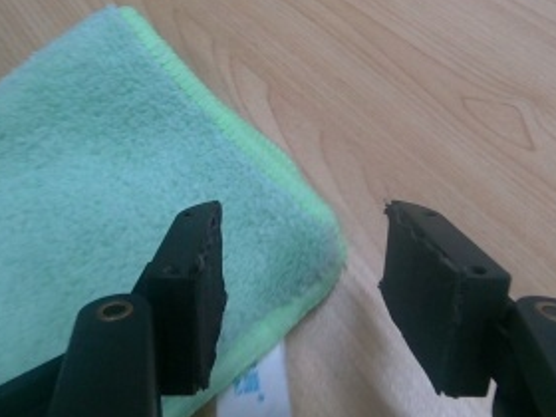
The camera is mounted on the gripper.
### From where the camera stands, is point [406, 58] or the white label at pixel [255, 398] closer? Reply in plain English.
When point [406, 58] and the white label at pixel [255, 398] are compared by distance to the camera, the closer is the white label at pixel [255, 398].

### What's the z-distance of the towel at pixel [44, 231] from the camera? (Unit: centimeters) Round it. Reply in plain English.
In this image, the depth of the towel at pixel [44, 231] is roughly 13 centimeters.

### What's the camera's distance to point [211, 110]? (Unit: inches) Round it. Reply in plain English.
From the lens, point [211, 110] is about 6 inches away.

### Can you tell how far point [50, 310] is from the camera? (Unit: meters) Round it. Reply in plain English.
Relative to the camera, point [50, 310] sits at a depth of 0.11 meters.

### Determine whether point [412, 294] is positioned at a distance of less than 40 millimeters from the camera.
no

